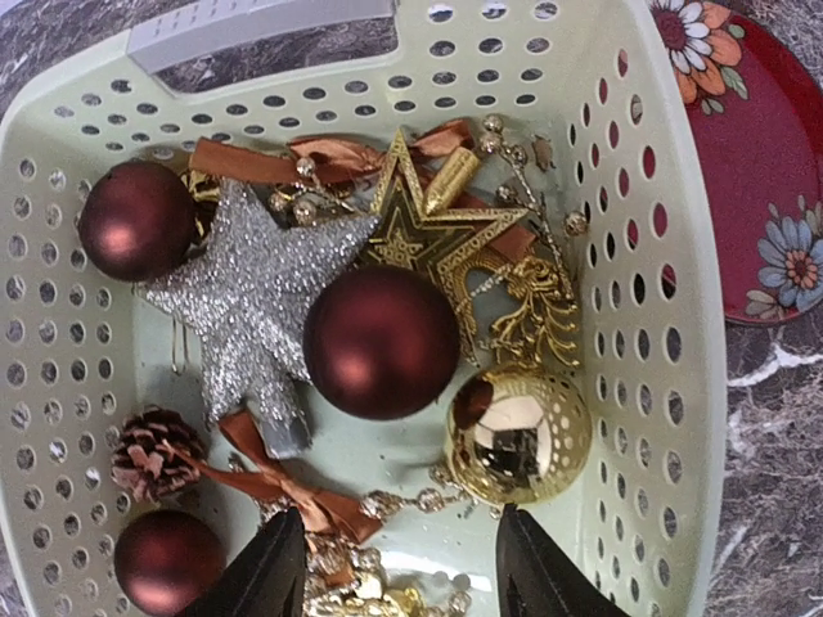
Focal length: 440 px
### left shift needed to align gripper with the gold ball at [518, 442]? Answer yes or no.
no

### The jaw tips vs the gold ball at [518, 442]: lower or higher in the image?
lower

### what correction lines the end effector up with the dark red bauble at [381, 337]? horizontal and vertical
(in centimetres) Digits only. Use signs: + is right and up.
(-0.6, 2.8)

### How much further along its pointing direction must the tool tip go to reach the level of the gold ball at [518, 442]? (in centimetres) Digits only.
3.1

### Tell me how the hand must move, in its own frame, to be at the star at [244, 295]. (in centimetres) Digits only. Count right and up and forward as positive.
(-5.7, 2.6, 7.8)

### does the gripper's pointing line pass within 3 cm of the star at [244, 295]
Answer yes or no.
no

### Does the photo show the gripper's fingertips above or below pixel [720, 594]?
above

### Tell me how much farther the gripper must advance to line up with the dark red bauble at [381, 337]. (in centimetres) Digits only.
4.3

